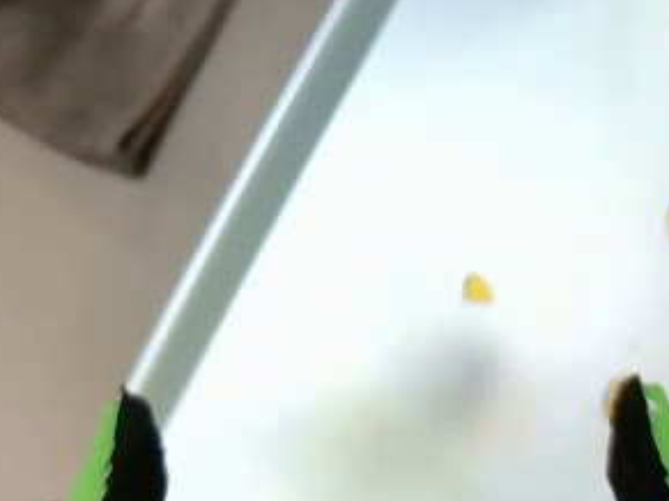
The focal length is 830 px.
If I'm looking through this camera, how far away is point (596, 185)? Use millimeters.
Looks like 320 mm.
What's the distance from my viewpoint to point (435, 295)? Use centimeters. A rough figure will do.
I'd say 32 cm.
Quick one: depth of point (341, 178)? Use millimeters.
It's roughly 327 mm from the lens.
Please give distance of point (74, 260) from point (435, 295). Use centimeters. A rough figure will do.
15 cm or so.
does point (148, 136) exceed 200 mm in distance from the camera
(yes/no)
Yes.
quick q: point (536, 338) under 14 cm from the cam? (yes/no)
No.
